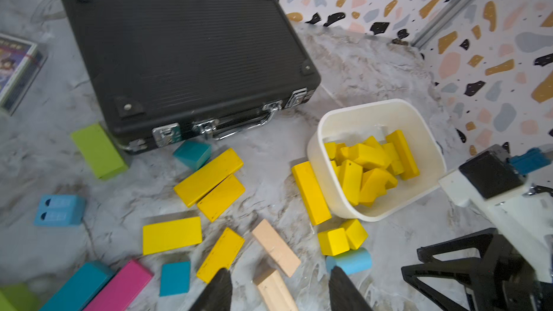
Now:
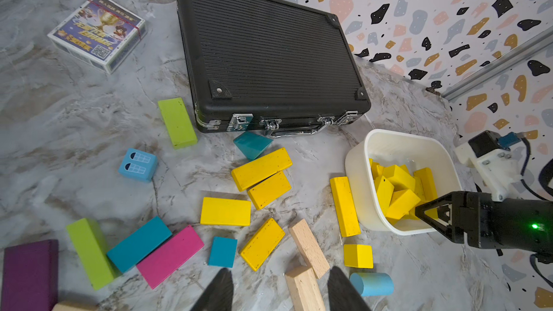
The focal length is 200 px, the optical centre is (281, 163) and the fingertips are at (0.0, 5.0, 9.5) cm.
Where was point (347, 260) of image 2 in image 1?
[320, 248]
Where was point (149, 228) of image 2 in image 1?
[81, 277]
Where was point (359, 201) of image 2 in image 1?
[324, 186]
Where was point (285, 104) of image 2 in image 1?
[214, 102]
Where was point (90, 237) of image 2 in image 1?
[6, 307]
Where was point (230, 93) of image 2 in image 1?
[143, 106]
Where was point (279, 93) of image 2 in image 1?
[206, 91]
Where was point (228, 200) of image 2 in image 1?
[172, 222]
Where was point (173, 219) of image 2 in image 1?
[115, 257]
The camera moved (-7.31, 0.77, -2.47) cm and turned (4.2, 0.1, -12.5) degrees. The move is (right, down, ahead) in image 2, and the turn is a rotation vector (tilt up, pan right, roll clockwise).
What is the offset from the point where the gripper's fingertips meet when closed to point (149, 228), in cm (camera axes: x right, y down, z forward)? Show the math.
Match in image 1: (81, 277)
Lens distortion: small
Corrected for the turn = (81, 277) rotated by (-4.2, -0.1, 12.5) degrees = (50, 248)
Shift in x = 50 - 149 = -99 px
Pixels from centre = 50 - 281 = -231 px
Depth = (focal length · move right - pixels from centre · move ahead) / shift = (200 · (-7.31) - (-231) · (-2.47)) / (-99) = (-1462 - 570.57) / (-99) = -2032.57 / (-99) = 20.5 cm
Right of the camera ≈ -13.5 cm
Down from the camera ≈ 6.2 cm
Offset = (right, down, depth) - fingertips = (-13.5, 6.2, 20.5) - (0.0, 5.0, 9.5) = (-13.5, 1.2, 11.0) cm
Between the fingers? no
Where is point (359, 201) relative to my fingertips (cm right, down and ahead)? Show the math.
Match in image 1: (324, 186)
Lens distortion: small
Corrected for the turn = (324, 186) rotated by (-4.2, -0.1, 12.5) degrees = (317, 210)
Shift in x = 317 - 359 = -42 px
Pixels from centre = 317 - 281 = 36 px
Depth = (focal length · move right - pixels from centre · move ahead) / shift = (200 · (-7.31) - 36 · (-2.47)) / (-42) = (-1462 - (-88.92)) / (-42) = -1373.08 / (-42) = 32.7 cm
Right of the camera ≈ 12.8 cm
Down from the camera ≈ 5.8 cm
Offset = (right, down, depth) - fingertips = (12.8, 5.8, 32.7) - (0.0, 5.0, 9.5) = (12.8, 0.8, 23.2) cm
Between the fingers? no
